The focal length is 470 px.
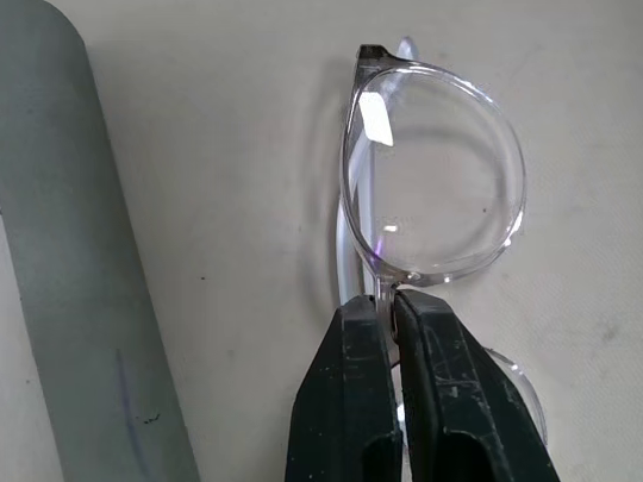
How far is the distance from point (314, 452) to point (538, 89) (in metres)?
0.117

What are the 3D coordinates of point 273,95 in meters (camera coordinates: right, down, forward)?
(-0.014, -0.042, 0.137)

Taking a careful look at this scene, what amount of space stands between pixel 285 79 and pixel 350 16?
2.8cm

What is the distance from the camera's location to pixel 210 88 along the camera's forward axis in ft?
0.454

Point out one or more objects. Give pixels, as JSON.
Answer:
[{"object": "clear wire-framed glasses", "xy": [434, 171]}]

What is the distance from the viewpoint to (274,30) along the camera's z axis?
141 millimetres

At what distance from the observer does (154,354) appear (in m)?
0.118

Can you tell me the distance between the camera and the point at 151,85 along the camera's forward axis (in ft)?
0.463

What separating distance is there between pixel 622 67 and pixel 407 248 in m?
0.080

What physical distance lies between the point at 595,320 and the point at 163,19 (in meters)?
0.150

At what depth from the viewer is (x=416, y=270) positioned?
4.66 inches

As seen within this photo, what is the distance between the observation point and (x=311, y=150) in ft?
0.438

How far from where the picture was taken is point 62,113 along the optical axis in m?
0.124

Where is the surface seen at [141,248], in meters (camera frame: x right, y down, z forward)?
(-0.051, 0.002, 0.135)

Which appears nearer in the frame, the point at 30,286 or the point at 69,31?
the point at 30,286

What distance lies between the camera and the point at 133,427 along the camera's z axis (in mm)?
105
